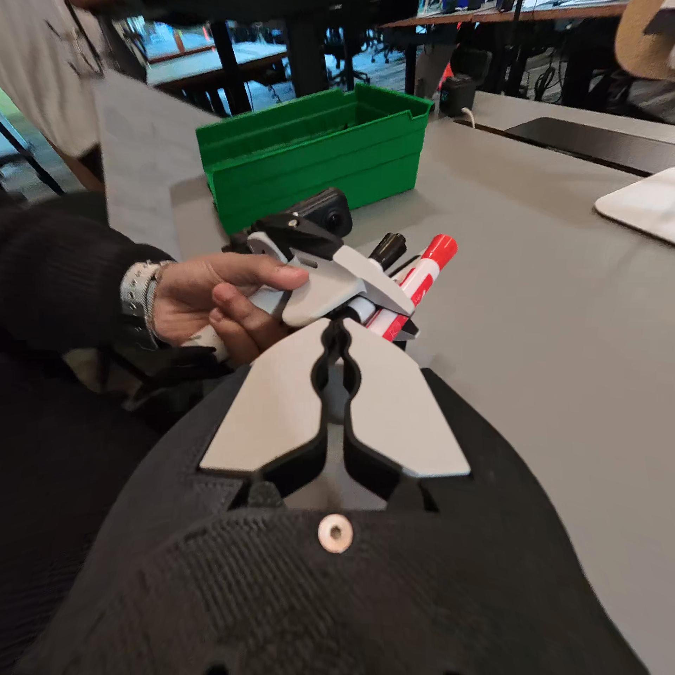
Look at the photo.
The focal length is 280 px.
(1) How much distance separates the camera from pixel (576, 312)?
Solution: 25 cm.
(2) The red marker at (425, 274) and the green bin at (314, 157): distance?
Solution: 25 cm.
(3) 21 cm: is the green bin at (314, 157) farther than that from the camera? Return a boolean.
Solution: True
